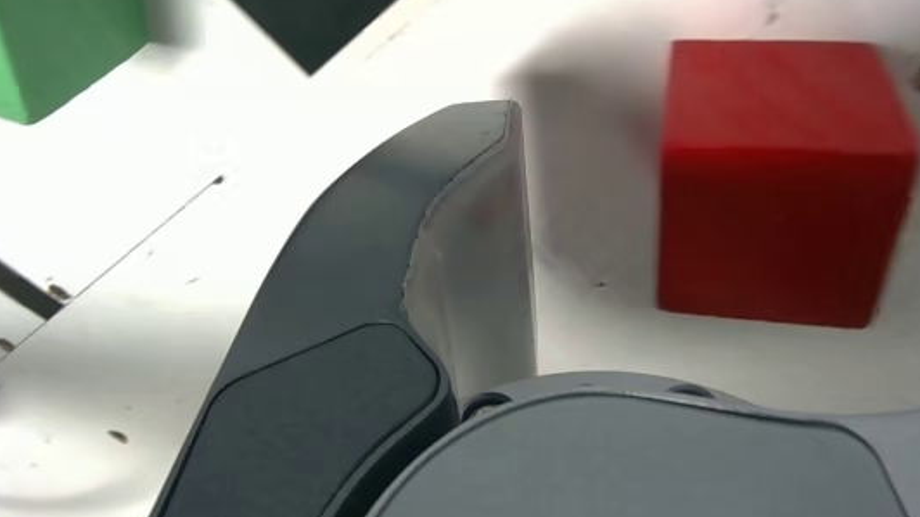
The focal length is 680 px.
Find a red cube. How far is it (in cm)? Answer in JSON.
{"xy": [791, 142], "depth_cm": 10.6}
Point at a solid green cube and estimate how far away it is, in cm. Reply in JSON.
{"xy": [54, 4], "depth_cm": 13.7}
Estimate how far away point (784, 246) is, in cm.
11.3
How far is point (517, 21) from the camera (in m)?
0.147
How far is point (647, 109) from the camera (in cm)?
15.3
